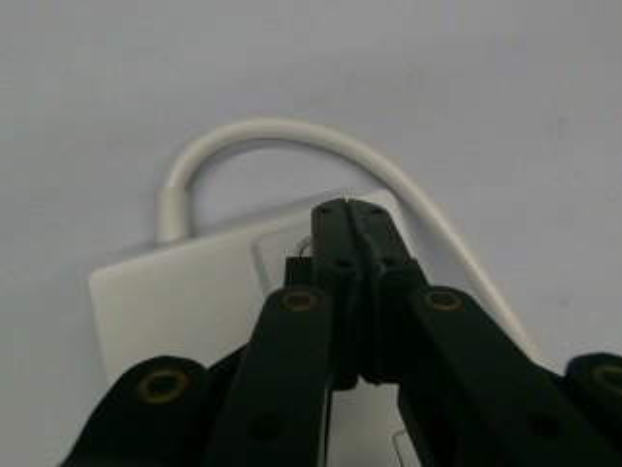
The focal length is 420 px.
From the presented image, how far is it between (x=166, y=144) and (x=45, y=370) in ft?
0.26

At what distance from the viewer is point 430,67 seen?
16.1 cm

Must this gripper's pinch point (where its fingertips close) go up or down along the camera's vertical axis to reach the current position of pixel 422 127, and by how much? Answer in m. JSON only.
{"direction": "up", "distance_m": 0.046}

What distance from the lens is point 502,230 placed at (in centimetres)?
14.7

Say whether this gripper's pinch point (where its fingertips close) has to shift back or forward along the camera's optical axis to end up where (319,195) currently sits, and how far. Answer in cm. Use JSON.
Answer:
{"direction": "forward", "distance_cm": 3.0}

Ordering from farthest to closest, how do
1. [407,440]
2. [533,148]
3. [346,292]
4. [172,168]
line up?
[533,148], [172,168], [407,440], [346,292]

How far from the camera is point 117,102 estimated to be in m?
0.15

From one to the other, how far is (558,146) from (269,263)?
0.12 m

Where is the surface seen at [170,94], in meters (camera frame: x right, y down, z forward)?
(-0.050, -0.049, 0.149)

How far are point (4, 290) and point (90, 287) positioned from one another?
0.04 m

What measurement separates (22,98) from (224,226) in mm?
83

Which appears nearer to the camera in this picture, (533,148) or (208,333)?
(208,333)

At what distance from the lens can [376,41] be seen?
0.530 feet

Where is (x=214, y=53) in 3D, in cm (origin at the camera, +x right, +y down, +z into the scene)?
(-3.5, -6.6, 15.5)

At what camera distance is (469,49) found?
6.47 inches

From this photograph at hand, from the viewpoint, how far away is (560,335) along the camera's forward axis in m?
0.14

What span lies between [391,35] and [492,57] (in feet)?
0.13

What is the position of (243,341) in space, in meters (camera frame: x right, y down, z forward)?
(-0.017, 0.027, 0.107)

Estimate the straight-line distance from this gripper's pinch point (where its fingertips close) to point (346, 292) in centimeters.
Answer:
3.3

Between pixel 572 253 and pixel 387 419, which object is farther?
pixel 572 253

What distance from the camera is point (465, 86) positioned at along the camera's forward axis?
6.29 inches

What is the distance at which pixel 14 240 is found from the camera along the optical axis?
0.434ft

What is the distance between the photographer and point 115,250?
0.13 m

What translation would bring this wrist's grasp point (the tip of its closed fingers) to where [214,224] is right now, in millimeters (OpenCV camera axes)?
(-43, -10, 25)

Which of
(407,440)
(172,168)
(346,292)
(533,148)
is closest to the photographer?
(346,292)

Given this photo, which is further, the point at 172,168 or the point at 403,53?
the point at 403,53

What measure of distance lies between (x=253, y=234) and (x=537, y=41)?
5.63 inches
